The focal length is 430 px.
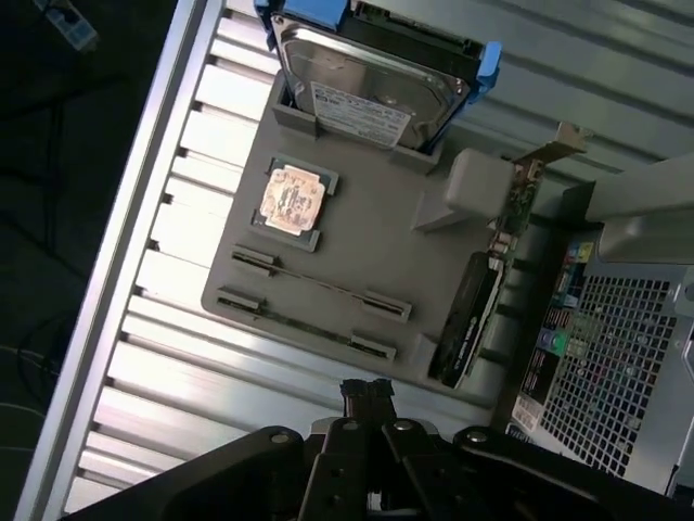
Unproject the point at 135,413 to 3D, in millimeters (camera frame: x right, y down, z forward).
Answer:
(-175, 122, 352)

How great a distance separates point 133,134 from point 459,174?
117.3 cm

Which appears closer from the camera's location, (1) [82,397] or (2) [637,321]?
(2) [637,321]

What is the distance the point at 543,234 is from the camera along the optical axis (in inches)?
13.91

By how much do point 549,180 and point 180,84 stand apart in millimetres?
316

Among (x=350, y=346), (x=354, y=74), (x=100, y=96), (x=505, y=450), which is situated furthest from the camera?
(x=100, y=96)

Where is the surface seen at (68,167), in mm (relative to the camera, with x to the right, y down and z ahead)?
(-752, -267, 1147)

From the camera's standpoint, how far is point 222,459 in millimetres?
90

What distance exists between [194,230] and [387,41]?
223mm

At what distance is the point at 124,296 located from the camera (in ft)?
1.15

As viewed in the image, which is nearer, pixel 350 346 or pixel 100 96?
pixel 350 346

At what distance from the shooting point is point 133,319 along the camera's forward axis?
35.1cm

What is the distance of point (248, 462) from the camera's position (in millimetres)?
91

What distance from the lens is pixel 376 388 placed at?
151 millimetres

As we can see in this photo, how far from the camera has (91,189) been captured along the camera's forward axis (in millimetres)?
1148

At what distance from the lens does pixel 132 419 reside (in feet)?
1.15

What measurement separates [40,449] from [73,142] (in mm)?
1053
